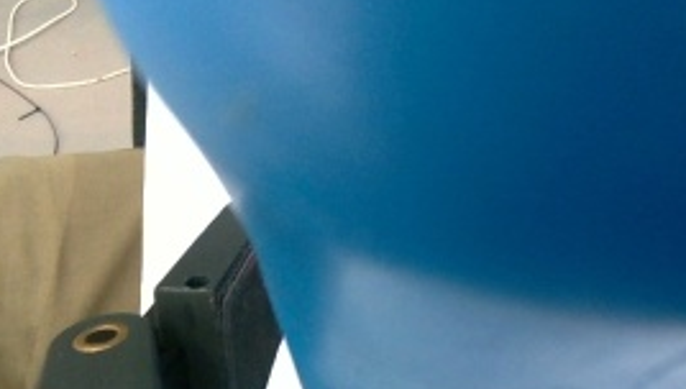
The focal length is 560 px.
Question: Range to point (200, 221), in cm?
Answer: Approximately 22 centimetres.

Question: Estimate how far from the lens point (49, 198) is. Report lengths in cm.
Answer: Approximately 36 centimetres.

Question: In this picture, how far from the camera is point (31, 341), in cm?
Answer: Approximately 33 centimetres.

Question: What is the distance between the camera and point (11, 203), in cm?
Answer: Approximately 35 centimetres.

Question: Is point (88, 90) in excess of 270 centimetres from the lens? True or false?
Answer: False.

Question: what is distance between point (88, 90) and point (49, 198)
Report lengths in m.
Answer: Approximately 1.10 metres.

